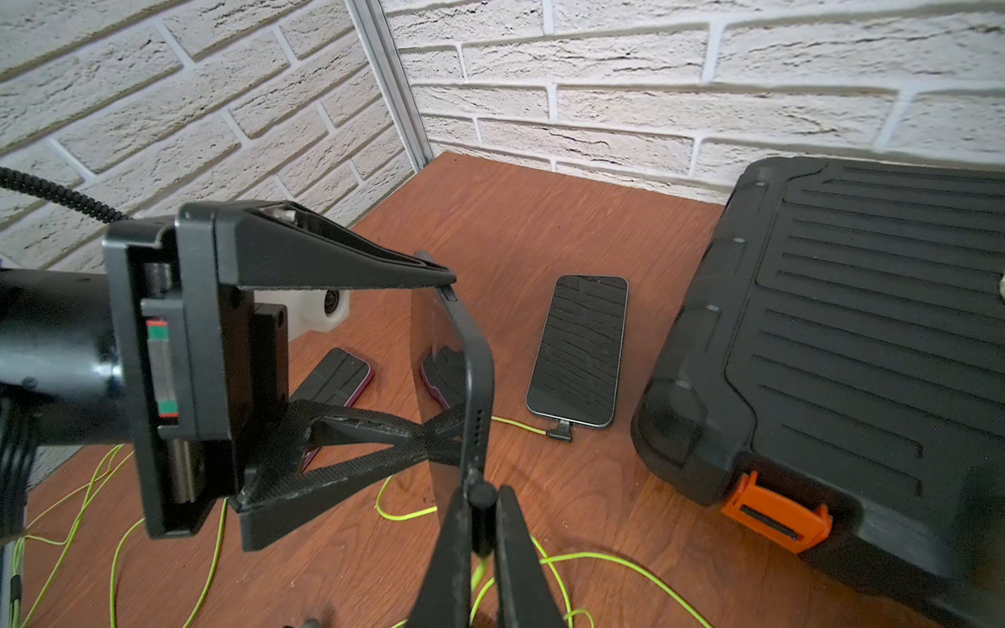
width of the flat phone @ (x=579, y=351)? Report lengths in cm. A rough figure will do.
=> 7
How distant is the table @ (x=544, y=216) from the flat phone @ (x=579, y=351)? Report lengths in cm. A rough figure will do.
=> 21
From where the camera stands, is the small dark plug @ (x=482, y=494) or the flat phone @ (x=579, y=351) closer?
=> small dark plug
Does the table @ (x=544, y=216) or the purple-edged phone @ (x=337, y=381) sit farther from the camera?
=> table
